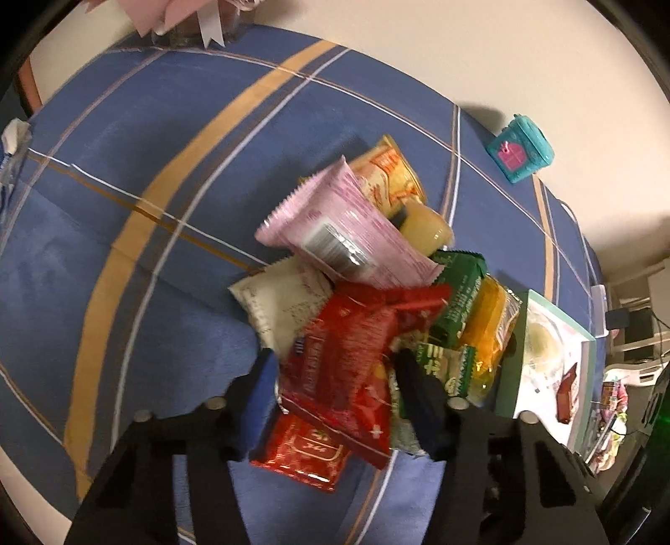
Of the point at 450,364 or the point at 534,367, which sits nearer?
the point at 450,364

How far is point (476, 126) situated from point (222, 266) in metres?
0.42

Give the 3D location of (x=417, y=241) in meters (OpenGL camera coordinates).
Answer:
(0.061, 0.034, -0.180)

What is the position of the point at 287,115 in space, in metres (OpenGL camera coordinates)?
(-0.044, 0.163, -0.201)

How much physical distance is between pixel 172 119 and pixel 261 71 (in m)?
0.12

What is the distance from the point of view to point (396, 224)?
0.19m

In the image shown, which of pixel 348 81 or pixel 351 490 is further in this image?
pixel 348 81

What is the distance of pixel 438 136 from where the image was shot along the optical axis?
0.854 feet

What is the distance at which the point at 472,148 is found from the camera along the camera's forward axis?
11.06 inches

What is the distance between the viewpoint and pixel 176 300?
0.14m

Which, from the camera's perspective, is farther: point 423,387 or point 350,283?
point 350,283

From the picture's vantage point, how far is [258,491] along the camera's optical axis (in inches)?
5.01

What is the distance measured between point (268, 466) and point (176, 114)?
0.983 ft

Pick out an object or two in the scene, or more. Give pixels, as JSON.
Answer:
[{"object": "red snack packet", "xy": [348, 356]}]

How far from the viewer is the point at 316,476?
134mm

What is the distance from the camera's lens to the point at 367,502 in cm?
14.4

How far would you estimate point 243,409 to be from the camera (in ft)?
0.23

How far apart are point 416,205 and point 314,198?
9.3 cm
